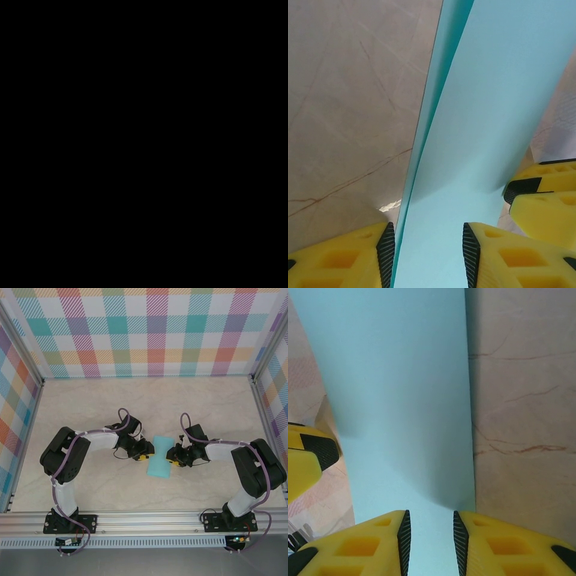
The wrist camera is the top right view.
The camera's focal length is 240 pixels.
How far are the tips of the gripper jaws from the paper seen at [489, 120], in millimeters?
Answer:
57
